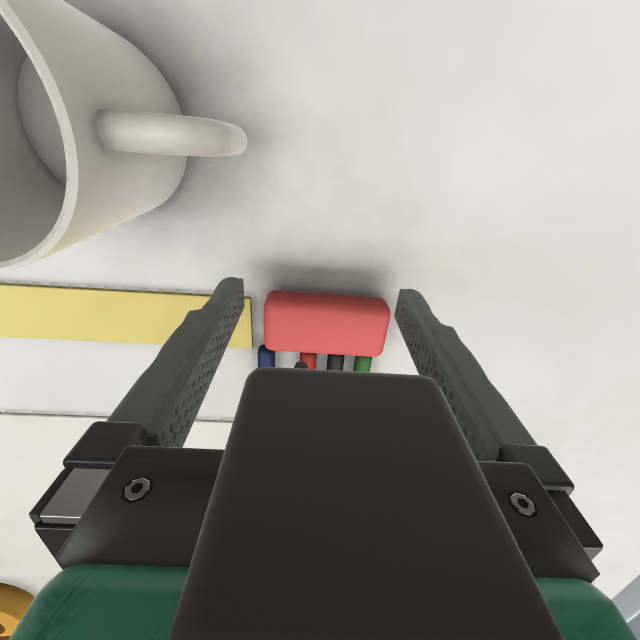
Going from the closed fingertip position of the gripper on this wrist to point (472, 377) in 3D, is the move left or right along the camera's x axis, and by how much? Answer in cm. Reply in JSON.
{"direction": "right", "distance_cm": 4.9}

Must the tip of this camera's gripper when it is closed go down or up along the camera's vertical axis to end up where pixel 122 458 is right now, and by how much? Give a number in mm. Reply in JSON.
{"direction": "down", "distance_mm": 37}

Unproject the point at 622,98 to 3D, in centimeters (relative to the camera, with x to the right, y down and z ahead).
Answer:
(15.4, -11.3, 16.1)

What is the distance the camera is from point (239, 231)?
190 millimetres

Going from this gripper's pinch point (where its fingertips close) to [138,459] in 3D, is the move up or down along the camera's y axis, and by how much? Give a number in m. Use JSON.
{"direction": "down", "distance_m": 0.038}

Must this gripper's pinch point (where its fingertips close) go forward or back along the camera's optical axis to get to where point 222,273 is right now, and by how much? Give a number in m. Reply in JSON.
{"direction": "forward", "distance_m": 0.034}

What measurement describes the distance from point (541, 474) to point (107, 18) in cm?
23.7

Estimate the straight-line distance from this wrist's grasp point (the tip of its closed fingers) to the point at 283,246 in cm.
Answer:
4.8

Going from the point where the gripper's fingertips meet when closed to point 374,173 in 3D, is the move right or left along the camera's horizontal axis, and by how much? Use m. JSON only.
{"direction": "right", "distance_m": 0.030}

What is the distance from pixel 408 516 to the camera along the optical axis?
31mm

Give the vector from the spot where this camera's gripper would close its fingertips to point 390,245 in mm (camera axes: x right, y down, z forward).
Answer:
(43, -34, 27)

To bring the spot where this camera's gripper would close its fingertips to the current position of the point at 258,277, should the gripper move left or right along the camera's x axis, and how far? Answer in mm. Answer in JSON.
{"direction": "left", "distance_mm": 40}

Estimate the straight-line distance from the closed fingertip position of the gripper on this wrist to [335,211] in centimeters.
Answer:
5.5

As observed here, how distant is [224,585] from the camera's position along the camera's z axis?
0.026m

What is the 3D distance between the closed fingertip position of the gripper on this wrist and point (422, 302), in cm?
5.1

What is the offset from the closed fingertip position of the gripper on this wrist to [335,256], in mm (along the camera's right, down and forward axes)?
(9, -28, 30)

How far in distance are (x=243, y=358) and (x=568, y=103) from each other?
242 millimetres

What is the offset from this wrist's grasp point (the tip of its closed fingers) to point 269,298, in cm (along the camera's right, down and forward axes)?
(-3.1, -0.1, 2.5)

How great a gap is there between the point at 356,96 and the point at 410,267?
98mm

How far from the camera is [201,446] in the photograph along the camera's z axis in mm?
275
